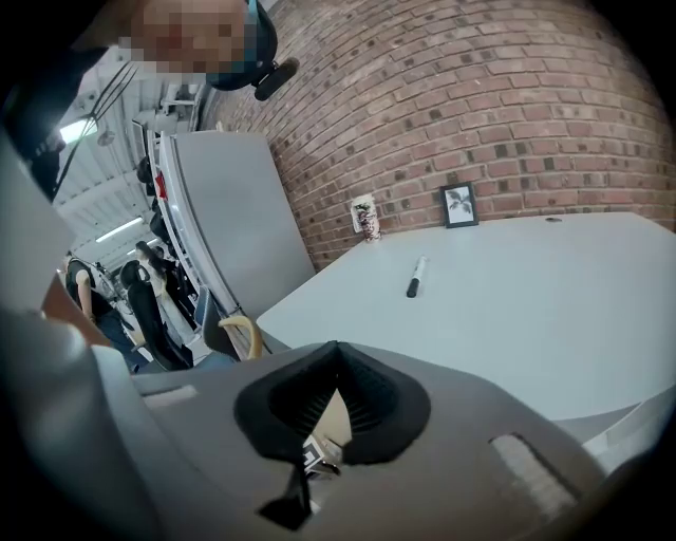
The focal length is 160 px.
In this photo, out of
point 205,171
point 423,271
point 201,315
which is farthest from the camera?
point 201,315

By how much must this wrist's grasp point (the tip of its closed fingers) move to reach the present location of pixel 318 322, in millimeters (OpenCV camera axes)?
(-26, 46, 169)

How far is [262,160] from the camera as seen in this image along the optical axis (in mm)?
712

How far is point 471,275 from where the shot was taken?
0.761 ft

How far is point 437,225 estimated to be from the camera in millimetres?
549

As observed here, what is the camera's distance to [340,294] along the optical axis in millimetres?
343

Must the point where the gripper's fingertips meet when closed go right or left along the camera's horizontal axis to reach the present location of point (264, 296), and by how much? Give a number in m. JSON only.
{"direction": "left", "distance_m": 0.339}

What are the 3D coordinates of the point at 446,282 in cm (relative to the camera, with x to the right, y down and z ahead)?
(18.8, 2.7, 24.5)

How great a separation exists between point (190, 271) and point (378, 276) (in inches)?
43.81

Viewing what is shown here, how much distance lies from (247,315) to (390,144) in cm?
91.9

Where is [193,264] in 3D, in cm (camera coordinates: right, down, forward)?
(-72.2, -1.3, 65.2)

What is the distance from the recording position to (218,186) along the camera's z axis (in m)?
0.553

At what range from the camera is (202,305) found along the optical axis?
723mm

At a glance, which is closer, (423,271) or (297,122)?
(423,271)

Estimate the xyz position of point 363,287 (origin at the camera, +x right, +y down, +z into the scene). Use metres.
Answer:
(0.057, 0.044, 0.335)

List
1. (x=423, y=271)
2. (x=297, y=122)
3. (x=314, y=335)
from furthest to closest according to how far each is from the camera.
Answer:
(x=297, y=122), (x=423, y=271), (x=314, y=335)

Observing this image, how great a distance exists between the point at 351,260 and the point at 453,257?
301mm

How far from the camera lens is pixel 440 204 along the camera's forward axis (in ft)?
1.668

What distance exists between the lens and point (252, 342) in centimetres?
38.2

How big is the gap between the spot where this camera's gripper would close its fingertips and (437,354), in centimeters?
12.7

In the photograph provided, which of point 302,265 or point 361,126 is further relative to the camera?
point 302,265

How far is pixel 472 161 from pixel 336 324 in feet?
2.116

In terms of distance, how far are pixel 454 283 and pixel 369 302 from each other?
15.1 cm

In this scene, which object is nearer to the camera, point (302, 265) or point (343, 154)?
point (343, 154)

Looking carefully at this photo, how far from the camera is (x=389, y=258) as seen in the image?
434 mm

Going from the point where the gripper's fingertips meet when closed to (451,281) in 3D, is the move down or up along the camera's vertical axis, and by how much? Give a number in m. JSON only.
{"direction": "up", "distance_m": 0.028}

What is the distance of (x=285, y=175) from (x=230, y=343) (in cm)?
93.1
